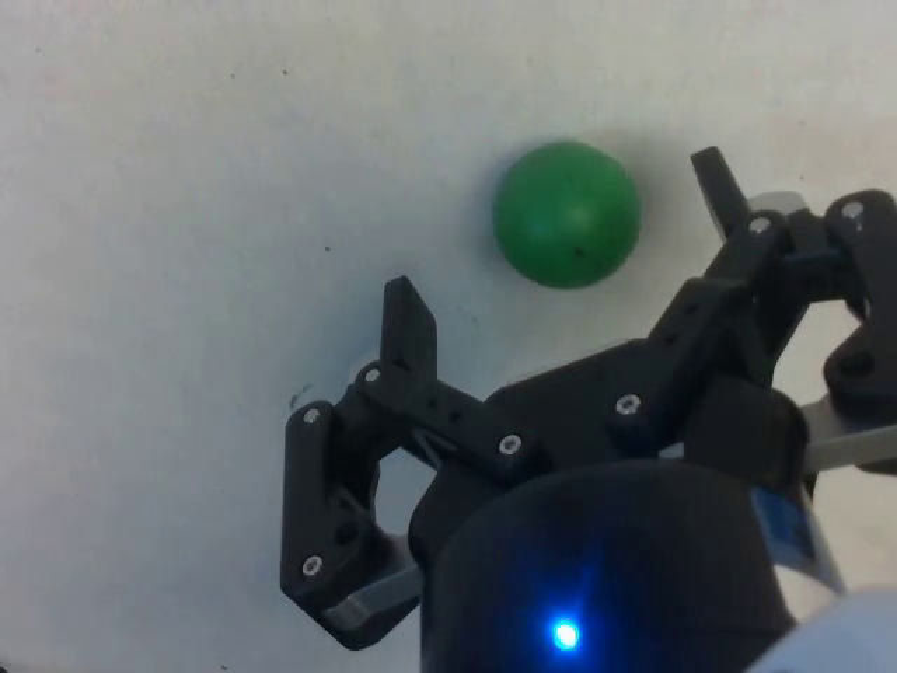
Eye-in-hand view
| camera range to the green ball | 24.1 cm |
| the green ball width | 4.3 cm |
